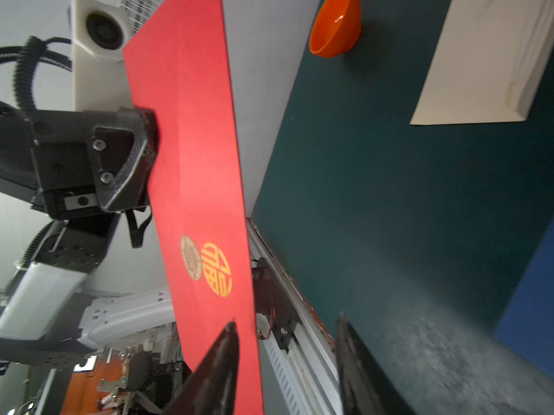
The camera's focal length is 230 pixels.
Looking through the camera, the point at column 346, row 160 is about 37.9 centimeters away.
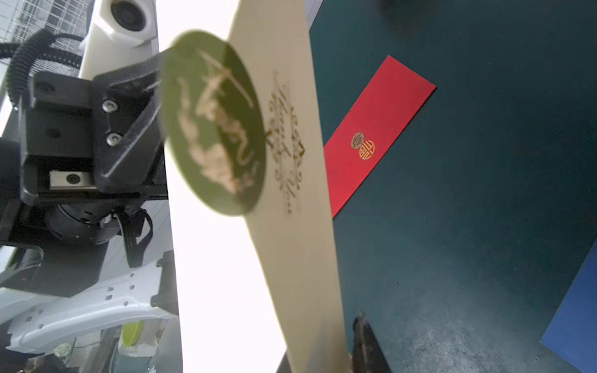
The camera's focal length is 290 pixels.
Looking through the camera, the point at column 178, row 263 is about 11.6 centimeters away.
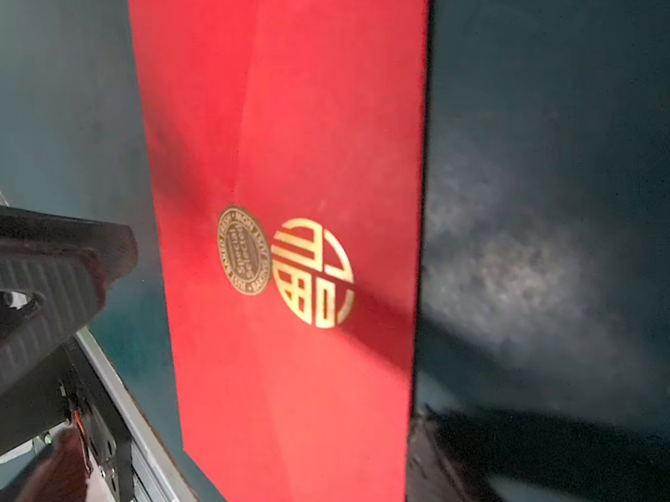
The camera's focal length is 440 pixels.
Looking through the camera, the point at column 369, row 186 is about 9.4 centimeters away.
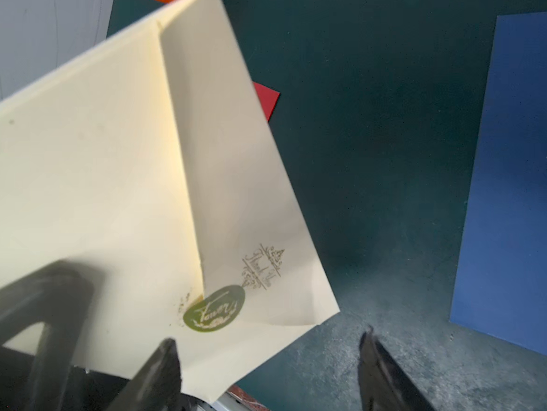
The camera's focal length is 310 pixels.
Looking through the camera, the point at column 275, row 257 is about 15.0 centimeters away.
